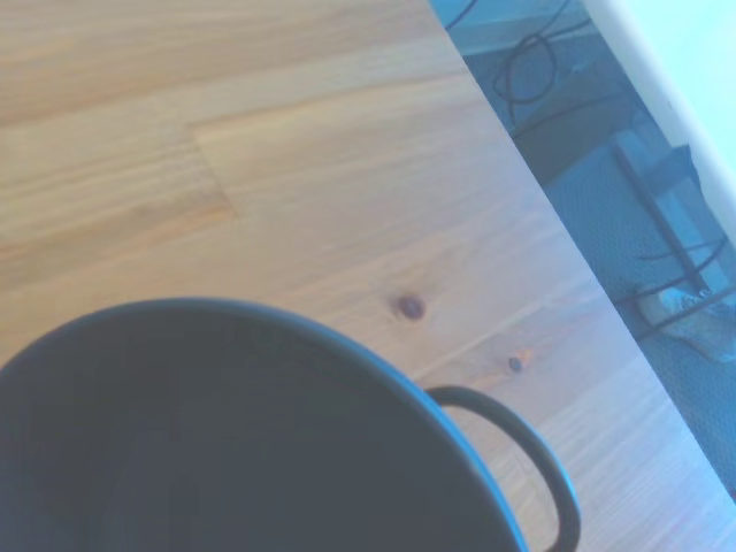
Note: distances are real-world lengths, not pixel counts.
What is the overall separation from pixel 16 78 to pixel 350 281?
0.154 m

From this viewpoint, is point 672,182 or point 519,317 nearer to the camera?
point 519,317

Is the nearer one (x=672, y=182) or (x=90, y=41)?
(x=90, y=41)

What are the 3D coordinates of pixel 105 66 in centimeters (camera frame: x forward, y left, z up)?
(29.6, 10.8, 8.9)

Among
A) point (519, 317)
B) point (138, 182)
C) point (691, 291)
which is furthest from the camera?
point (691, 291)

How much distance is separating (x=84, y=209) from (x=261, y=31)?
0.442 feet

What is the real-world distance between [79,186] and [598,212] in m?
1.605

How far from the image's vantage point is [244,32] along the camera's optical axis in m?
0.341

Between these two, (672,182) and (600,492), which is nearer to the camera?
(600,492)

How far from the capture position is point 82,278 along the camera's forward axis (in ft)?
0.845

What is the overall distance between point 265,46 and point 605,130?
1.487ft

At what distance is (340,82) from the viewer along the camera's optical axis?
35.9cm

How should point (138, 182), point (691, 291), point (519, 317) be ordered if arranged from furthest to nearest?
point (691, 291) → point (519, 317) → point (138, 182)

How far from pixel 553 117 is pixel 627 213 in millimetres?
1129

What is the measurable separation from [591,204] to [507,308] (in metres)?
1.460

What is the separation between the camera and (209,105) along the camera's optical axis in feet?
1.031

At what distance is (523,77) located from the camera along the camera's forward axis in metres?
1.349

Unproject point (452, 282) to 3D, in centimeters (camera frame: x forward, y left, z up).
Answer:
(34.2, -4.2, -0.1)

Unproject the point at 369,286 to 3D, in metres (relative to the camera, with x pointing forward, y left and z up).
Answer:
(0.317, -0.002, -0.003)

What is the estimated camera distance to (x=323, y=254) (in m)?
0.312

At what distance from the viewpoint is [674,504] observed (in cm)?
35.3

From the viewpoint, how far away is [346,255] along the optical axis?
0.318 meters

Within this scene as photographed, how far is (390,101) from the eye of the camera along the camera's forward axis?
371 millimetres
